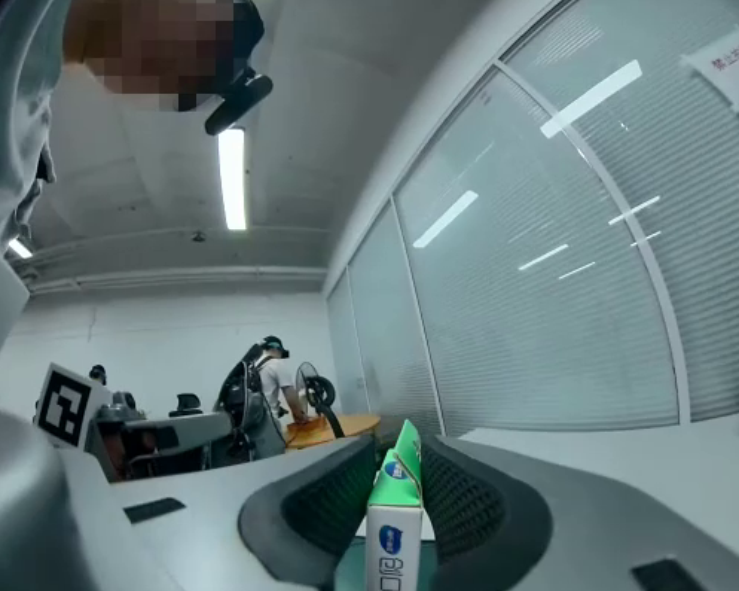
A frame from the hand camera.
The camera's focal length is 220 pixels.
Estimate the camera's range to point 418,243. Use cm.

148.5 centimetres

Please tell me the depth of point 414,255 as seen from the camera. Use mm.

1528 millimetres

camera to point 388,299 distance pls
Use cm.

184.4 centimetres

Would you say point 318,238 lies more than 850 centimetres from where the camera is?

No

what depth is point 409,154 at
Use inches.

62.8 inches

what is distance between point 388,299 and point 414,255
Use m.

0.470 metres

